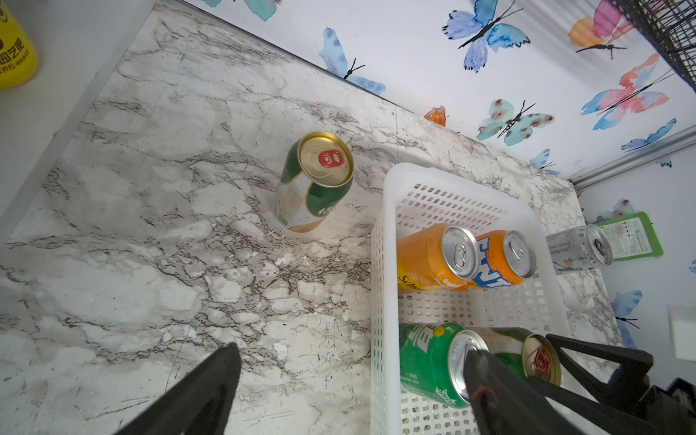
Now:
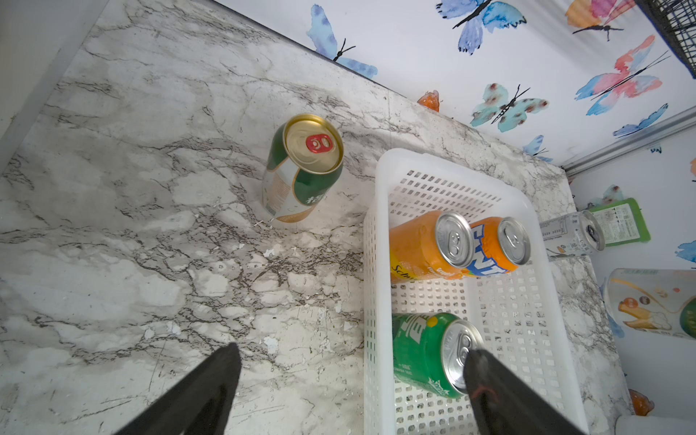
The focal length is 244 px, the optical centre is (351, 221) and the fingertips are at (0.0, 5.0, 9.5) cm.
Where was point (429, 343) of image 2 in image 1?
[435, 353]
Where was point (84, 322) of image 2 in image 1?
[109, 323]
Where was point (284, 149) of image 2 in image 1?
[298, 164]
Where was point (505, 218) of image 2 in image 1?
[510, 231]
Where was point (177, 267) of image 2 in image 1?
[195, 274]
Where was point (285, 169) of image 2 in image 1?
[298, 183]
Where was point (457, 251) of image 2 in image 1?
[463, 263]
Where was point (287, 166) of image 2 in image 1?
[300, 180]
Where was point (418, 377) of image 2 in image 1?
[425, 386]
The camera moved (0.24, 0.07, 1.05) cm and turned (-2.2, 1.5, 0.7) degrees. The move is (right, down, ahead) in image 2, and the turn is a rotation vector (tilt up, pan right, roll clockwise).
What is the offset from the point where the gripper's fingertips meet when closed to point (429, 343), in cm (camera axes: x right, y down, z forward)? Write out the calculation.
Same point in image 1: (435, 353)
Lens distortion: small
Corrected for the turn = (435, 353) rotated by (2.2, -1.5, -0.7) degrees = (428, 339)
Shift in y = 339 - 343 = -4 px, too small to triangulate
Depth ≈ 20.4 cm
Right of the camera ≈ 6.5 cm
Down from the camera ≈ 9.5 cm
Offset = (right, down, depth) - fingertips = (6.5, 9.5, 20.4) - (0.0, 5.0, 9.5) = (6.5, 4.5, 10.9) cm
Would closing now pinch that exact spot? no
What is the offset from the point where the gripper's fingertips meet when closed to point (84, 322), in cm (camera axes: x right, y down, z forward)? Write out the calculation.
Same point in image 1: (109, 323)
Lens distortion: small
Corrected for the turn = (109, 323) rotated by (2.2, -1.5, -0.7) degrees = (101, 318)
Shift in x = 101 - 84 = 17 px
Pixels from centre = 101 - 351 = -250 px
Depth = (focal length · move right - pixels from centre · move ahead) / shift = (244 · 0.24 - (-250) · 1.05) / 17 = (58.56 - (-262.5)) / 17 = 321.06 / 17 = 18.9 cm
Right of the camera ≈ -20.7 cm
Down from the camera ≈ 7.3 cm
Offset = (right, down, depth) - fingertips = (-20.7, 7.3, 18.9) - (0.0, 5.0, 9.5) = (-20.7, 2.3, 9.4) cm
Would closing now pinch that exact spot? no
